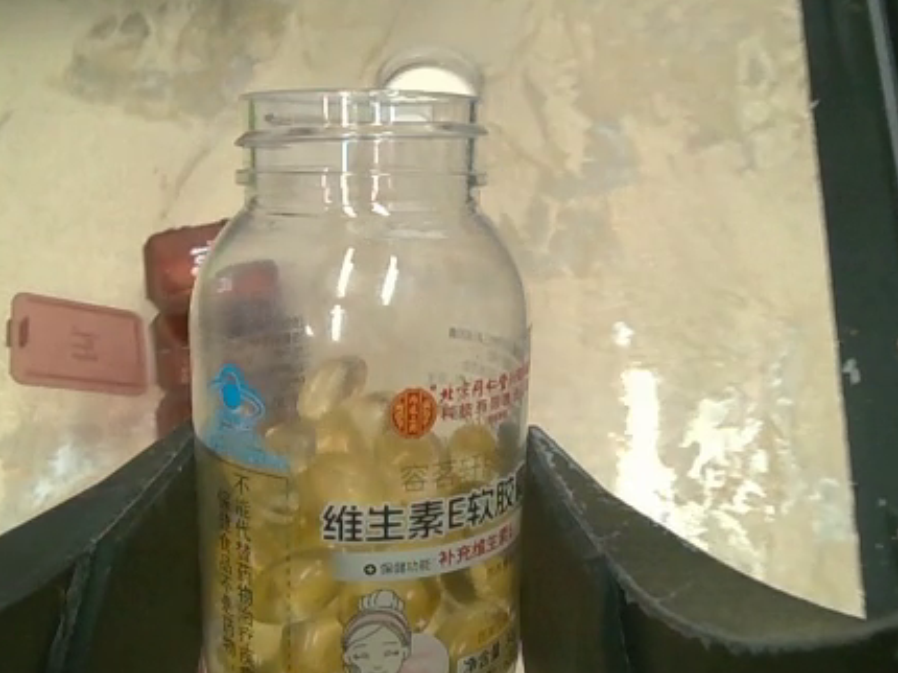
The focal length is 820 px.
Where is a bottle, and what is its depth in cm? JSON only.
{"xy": [360, 316], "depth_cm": 10.4}
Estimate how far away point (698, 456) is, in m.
0.252
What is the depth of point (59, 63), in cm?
32.6
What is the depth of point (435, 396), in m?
0.105
